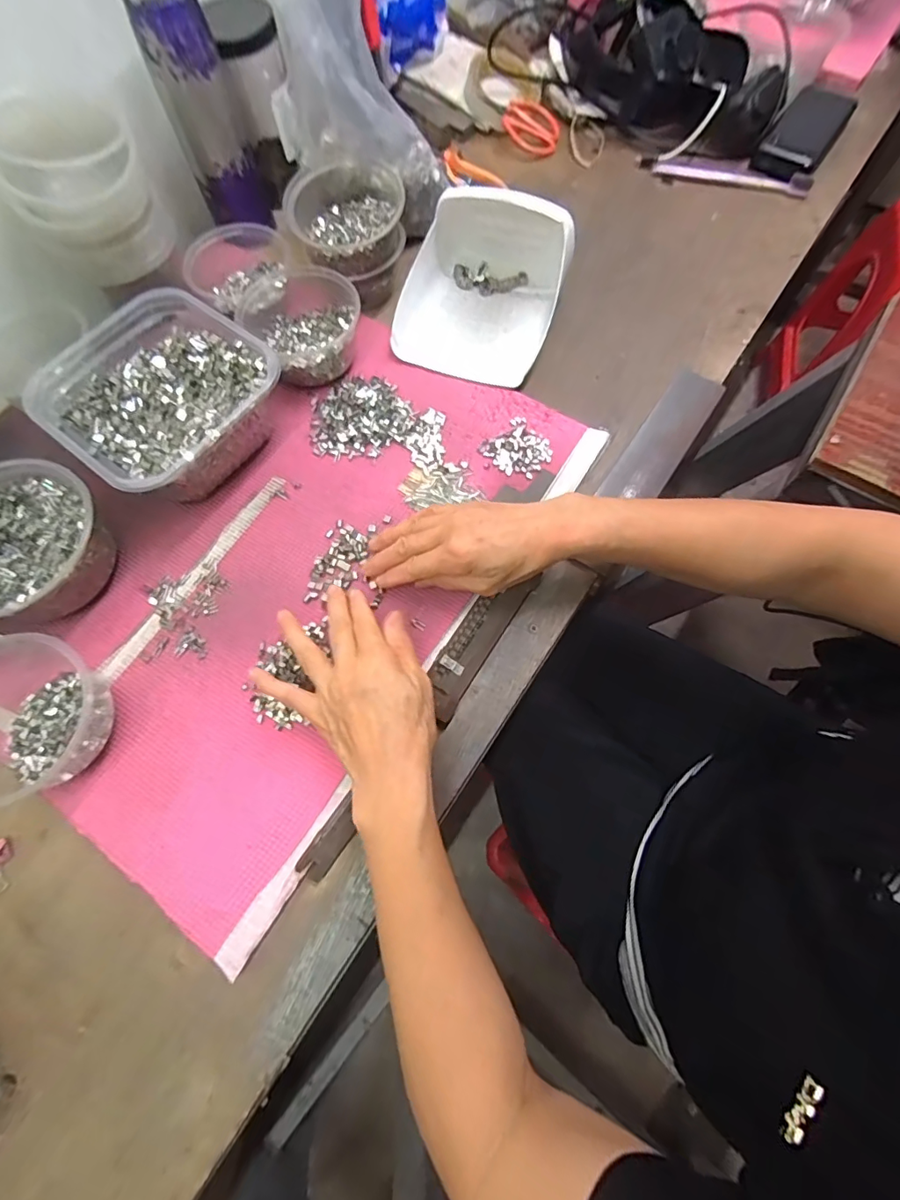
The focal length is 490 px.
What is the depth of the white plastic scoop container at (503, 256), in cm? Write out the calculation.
Endpoints: (513, 190), (453, 378)
True size ≈ 19.8 cm
Apparent size = √((513 − 453)² + (378 − 190)²) = 197 px
Depth = focal length × true size ÷ apparent size = 490 × 19.8 ÷ 197 = 49.2 cm
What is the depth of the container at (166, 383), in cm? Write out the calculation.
Endpoints: (236, 324), (91, 471)
True size ≈ 19.0 cm
Apparent size = √((236 − 91)² + (471 − 324)²) = 206 px
Depth = focal length × true size ÷ apparent size = 490 × 19.0 ÷ 206 = 45.2 cm
